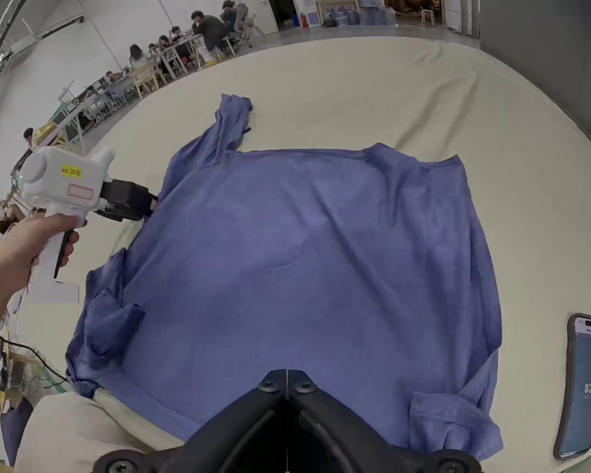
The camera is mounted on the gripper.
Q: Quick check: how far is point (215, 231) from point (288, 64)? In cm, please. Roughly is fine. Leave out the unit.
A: 72
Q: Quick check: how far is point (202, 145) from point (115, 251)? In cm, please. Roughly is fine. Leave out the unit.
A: 24
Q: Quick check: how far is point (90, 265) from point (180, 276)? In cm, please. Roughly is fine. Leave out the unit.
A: 26
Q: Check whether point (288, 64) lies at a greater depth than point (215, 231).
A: Yes
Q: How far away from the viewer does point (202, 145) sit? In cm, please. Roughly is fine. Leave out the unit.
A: 40
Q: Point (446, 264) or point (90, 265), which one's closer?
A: point (446, 264)
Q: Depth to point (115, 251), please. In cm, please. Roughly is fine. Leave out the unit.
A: 33
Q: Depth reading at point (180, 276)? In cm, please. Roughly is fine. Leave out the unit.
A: 25
